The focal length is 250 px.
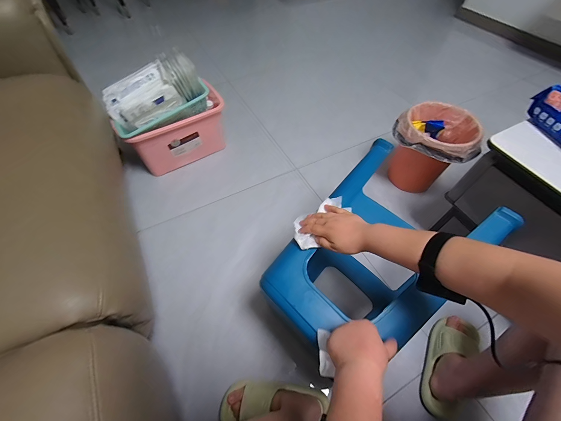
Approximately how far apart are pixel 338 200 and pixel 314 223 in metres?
0.089

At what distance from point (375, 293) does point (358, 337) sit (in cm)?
44.4

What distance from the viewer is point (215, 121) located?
1.016 metres

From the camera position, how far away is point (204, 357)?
0.671m

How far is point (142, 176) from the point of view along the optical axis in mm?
1040

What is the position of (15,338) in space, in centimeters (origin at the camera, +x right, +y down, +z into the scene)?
(-38.5, 18.6, 36.3)

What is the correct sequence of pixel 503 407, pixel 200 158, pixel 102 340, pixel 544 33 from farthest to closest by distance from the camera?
pixel 544 33
pixel 200 158
pixel 503 407
pixel 102 340

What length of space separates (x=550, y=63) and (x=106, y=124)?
2491 mm

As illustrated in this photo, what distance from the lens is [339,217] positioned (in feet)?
1.662

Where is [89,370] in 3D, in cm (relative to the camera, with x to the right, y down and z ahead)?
(-24.7, 20.8, 32.3)

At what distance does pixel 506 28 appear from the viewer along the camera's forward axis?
176.9cm

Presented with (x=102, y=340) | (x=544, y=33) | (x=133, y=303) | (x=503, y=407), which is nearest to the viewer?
(x=102, y=340)

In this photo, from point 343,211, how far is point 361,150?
2.358 ft

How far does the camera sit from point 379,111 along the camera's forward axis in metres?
1.388

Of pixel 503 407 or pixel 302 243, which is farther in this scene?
pixel 503 407

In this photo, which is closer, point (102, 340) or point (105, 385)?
point (105, 385)

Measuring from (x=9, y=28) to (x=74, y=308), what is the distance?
784 mm

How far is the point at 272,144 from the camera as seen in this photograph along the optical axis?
1.140m

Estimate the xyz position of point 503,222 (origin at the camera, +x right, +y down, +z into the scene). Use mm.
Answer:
(461, 24, 515)

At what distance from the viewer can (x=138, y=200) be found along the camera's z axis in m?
0.978

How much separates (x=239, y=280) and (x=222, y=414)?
329mm

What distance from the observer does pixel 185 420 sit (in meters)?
0.587

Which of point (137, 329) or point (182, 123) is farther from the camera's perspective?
point (182, 123)
